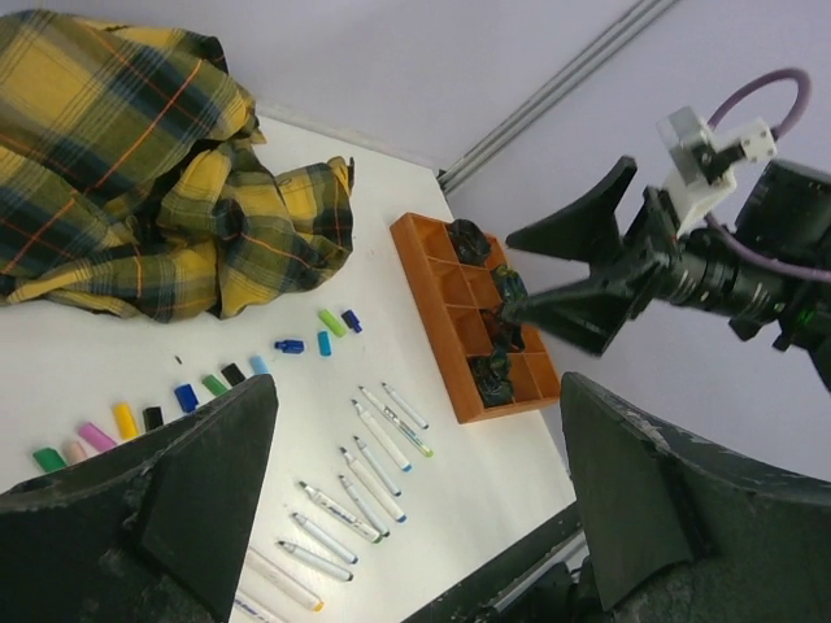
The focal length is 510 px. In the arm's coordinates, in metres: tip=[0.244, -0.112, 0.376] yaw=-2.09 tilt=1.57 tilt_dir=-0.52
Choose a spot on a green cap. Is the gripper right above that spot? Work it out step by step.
Green cap: at (47, 457)
Where the gripper would land: (84, 583)
Gap right in the picture ~ -0.057 m
Gap up in the picture ~ 0.076 m
Picture right, in the arm's axes = (cos(yaw), sin(yaw)) = (cos(-2.09), sin(-2.09)) = (-0.496, -0.868)
Picture up, in the arm's axes = (-sin(yaw), cos(yaw)) = (0.868, -0.496)
Move = gap right * picture right + gap up * picture up = -0.057 * (-0.496, -0.868) + 0.076 * (0.868, -0.496) = (0.094, 0.012) m
Target = tip + move = (0.244, -0.112) + (0.094, 0.012) = (0.338, -0.100) m
Distance to move = sqrt(0.094**2 + 0.012**2) = 0.095 m
Lined up (within 0.02 m)? 0.095 >= 0.02, so no
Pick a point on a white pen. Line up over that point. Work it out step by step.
White pen: at (316, 496)
Where the gripper would land: (84, 583)
Gap right in the picture ~ 0.181 m
Gap up in the picture ~ 0.105 m
Picture right, in the arm's axes = (cos(yaw), sin(yaw)) = (cos(-2.09), sin(-2.09)) = (-0.496, -0.868)
Picture up, in the arm's axes = (-sin(yaw), cos(yaw)) = (0.868, -0.496)
Move = gap right * picture right + gap up * picture up = 0.181 * (-0.496, -0.868) + 0.105 * (0.868, -0.496) = (0.001, -0.209) m
Target = tip + move = (0.244, -0.112) + (0.001, -0.209) = (0.245, -0.321) m
Distance to move = sqrt(0.001**2 + (-0.209)**2) = 0.209 m
Lined up already (within 0.02 m)? 0.209 >= 0.02, so no
